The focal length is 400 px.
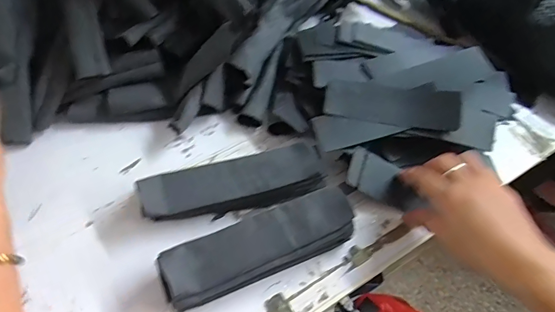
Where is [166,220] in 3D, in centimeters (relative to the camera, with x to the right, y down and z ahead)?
(-11.7, 6.8, 41.3)

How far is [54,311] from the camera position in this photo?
358 millimetres

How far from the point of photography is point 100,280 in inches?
14.81

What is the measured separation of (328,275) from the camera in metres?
0.40

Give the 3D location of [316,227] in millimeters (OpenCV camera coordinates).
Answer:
(37, 68, 380)

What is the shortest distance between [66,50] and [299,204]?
1.018ft

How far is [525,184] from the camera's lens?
3.889 ft

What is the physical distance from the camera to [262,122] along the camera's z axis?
19.21 inches

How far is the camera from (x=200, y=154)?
46.6 cm

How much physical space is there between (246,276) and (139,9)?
32.1 cm

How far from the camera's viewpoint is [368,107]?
1.553 feet

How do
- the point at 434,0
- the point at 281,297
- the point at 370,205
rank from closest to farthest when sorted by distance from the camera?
the point at 281,297, the point at 370,205, the point at 434,0

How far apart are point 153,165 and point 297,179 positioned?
0.544ft

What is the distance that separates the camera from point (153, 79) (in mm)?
483

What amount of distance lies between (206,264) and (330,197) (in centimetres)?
13.4

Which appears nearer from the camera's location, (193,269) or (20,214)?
(193,269)

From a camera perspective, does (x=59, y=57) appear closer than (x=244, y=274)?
No

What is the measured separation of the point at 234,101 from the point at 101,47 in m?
0.16

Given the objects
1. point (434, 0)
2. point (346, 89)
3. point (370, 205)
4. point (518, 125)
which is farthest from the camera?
point (434, 0)

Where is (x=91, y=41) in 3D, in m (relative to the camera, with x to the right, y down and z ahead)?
(-0.208, -0.128, 0.440)

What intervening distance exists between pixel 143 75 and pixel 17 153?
0.558 ft

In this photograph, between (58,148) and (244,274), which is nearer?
(244,274)

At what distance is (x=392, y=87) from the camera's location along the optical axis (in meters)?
0.48
